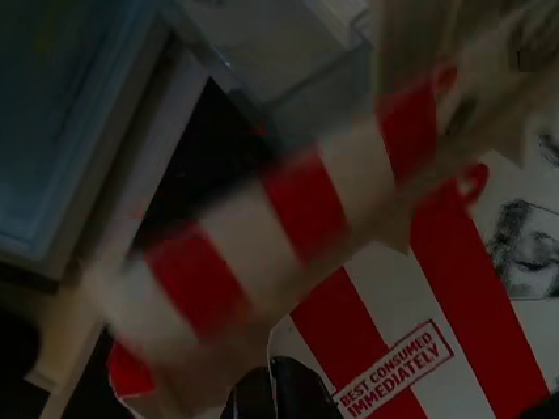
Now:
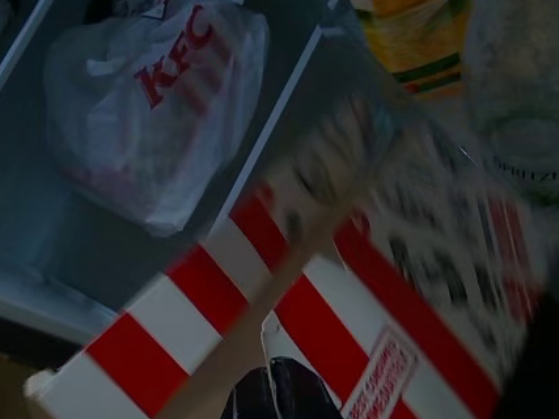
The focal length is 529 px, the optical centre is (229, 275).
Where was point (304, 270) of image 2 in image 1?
moved
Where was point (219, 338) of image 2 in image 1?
moved
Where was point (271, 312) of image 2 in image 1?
moved
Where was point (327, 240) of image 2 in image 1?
moved
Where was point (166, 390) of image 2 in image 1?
moved
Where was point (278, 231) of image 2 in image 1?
moved
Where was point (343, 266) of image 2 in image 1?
moved
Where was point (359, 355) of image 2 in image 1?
moved
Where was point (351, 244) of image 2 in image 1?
moved
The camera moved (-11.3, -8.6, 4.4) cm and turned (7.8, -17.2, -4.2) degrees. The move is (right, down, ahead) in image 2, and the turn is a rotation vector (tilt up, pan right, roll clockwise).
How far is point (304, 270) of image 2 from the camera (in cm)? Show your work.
In image 1: it moved, so can't triangulate
Depth ~ 15.7 cm
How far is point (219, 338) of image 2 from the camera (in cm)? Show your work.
In image 1: it moved, so can't triangulate
Depth ~ 13.1 cm
